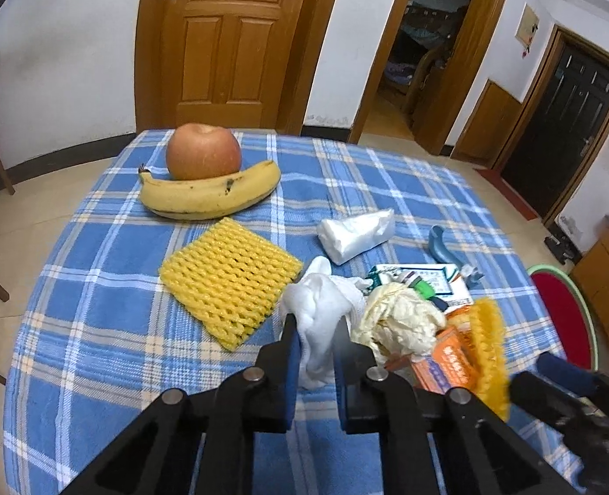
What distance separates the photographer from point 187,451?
0.05 m

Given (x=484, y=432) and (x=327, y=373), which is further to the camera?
(x=327, y=373)

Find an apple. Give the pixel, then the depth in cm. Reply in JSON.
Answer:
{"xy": [204, 152], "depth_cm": 21.4}

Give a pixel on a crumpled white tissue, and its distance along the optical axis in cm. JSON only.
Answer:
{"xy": [322, 309], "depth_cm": 10.7}

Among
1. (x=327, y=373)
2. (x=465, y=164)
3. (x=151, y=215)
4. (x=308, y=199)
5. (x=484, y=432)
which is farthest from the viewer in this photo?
(x=465, y=164)

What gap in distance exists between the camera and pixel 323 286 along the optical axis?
0.367 ft

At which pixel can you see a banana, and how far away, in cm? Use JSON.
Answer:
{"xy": [208, 192], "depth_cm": 20.8}

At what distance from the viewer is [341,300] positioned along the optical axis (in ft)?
0.36

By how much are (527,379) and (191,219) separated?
0.846 feet

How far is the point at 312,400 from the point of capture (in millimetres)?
143

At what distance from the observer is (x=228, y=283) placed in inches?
6.77

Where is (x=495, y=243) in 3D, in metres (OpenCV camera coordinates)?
(0.261, -0.008, 0.301)

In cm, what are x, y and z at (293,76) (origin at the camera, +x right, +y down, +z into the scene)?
(-7.8, -99.5, 134.0)

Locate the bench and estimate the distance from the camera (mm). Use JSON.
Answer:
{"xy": [103, 336], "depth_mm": 137}

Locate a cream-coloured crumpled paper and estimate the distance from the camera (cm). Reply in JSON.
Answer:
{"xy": [397, 314], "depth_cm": 13.4}

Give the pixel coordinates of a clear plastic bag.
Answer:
[358, 233]

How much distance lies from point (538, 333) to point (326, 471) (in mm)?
272

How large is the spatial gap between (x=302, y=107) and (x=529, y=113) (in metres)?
2.43

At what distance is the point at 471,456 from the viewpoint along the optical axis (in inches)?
1.49

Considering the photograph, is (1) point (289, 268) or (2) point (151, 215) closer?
(1) point (289, 268)

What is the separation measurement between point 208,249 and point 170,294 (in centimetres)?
4.3

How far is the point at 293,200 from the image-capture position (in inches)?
10.55

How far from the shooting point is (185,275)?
0.17 m
